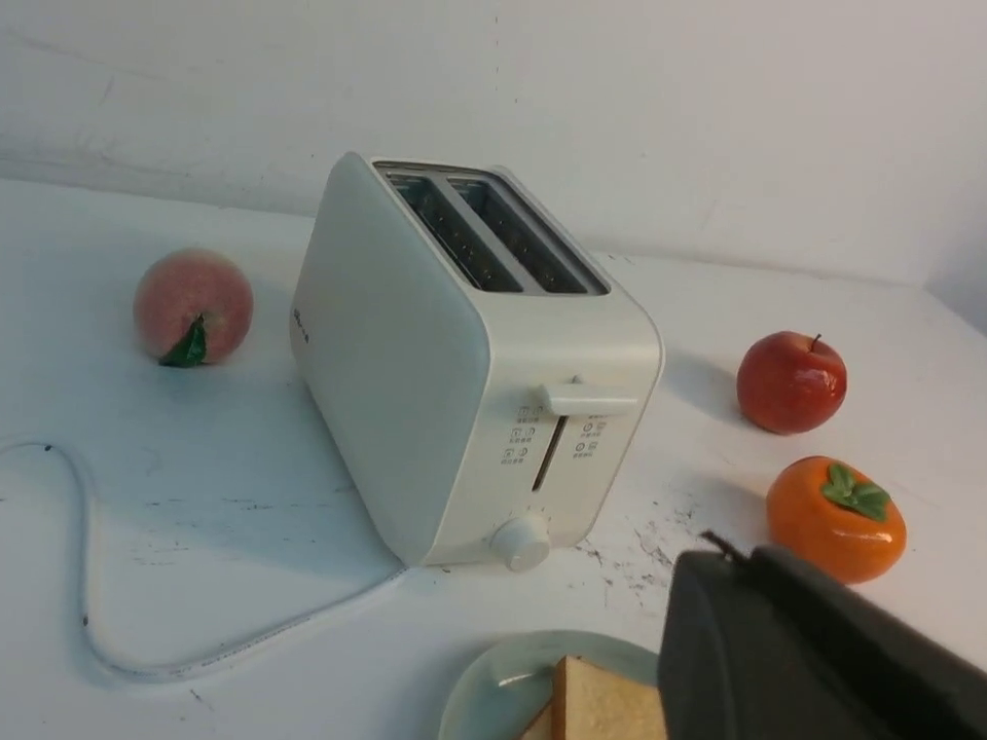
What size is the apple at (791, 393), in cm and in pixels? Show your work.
True size ≈ 7.8 cm
Opposite edges: (791, 332), (791, 433)
Size in the image = 433 - 332 = 101 px
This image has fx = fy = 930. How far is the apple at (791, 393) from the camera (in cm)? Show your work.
Depth = focal length × true size / size in the image = 930 × 7.8 / 101 = 71.8 cm
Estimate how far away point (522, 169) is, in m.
0.88
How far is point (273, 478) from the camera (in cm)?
55.0
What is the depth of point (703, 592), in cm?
10.3
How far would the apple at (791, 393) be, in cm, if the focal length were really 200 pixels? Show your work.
Depth = focal length × true size / size in the image = 200 × 7.8 / 101 = 15.4 cm
